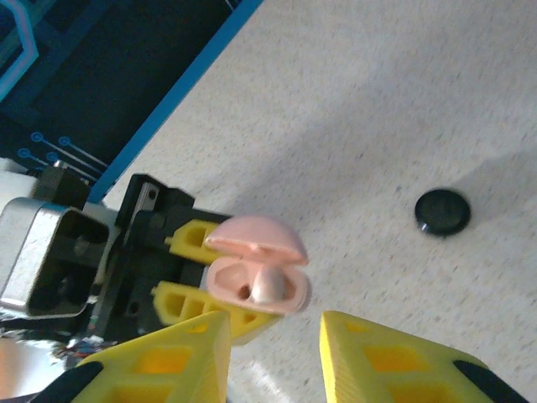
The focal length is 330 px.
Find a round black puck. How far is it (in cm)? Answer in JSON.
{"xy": [442, 213], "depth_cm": 30.5}
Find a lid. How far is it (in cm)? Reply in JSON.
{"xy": [263, 238], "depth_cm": 13.4}
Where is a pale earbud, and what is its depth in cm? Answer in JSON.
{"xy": [269, 281], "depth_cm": 13.4}
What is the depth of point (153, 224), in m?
0.165
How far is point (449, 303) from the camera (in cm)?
29.0
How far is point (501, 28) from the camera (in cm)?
37.8
